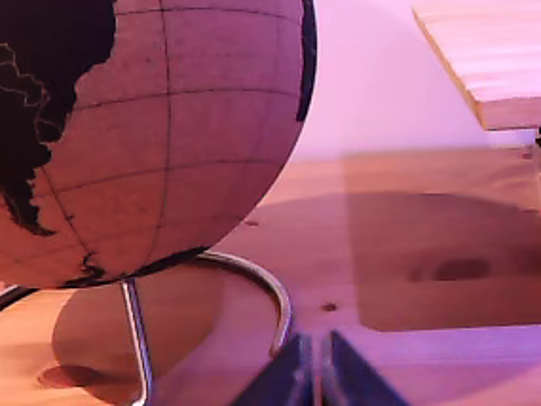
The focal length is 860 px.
Where along the depth axis is the surface at x=251, y=188, counting from the camera? Use a full sentence.
The photo places the surface at x=251, y=188 at a depth of 15.2 inches.
Quick check: how far is the surface at x=524, y=338 from the surface at x=354, y=260? Use a full sentence.
From the surface at x=524, y=338 to the surface at x=354, y=260 it is 5.9 inches.
How far into the scene is the surface at x=524, y=338, counting from the camera? Use a full sentence.
The surface at x=524, y=338 appears at a camera distance of 18.5 inches.
From the camera's point of view, is the surface at x=238, y=338 more than 10 inches away?
Yes
Depth reading at the surface at x=354, y=260? Use a full sentence.
The distance from the camera to the surface at x=354, y=260 comes out to 23.2 inches.
What's the z-distance of the surface at x=488, y=156 from the camera? Use a full sentence.
From where the picture was taken, the surface at x=488, y=156 is about 28.9 inches away.
So how far away from us is the surface at x=78, y=372 in this picture? Use a full sentence.
From the viewpoint of this photo, the surface at x=78, y=372 is 20.1 inches away.
In the actual world, the surface at x=238, y=338 is how far from the surface at x=443, y=50? Use a full sentence.
Taking depth into account, the surface at x=238, y=338 and the surface at x=443, y=50 are 8.5 inches apart.
